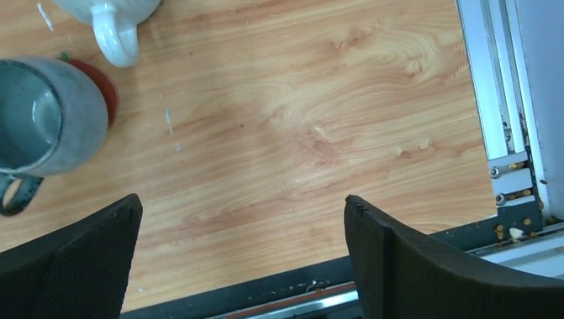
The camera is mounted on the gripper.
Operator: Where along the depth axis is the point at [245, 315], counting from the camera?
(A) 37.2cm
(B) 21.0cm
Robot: (A)
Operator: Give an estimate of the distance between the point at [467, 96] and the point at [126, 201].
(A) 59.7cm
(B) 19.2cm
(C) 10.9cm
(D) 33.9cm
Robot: (D)
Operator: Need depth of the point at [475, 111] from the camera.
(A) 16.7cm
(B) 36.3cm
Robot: (B)
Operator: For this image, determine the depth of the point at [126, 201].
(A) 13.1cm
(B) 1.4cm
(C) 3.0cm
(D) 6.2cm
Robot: (A)
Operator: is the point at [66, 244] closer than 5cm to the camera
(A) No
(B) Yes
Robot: (A)
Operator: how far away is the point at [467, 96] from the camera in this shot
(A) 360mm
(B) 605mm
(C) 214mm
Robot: (A)
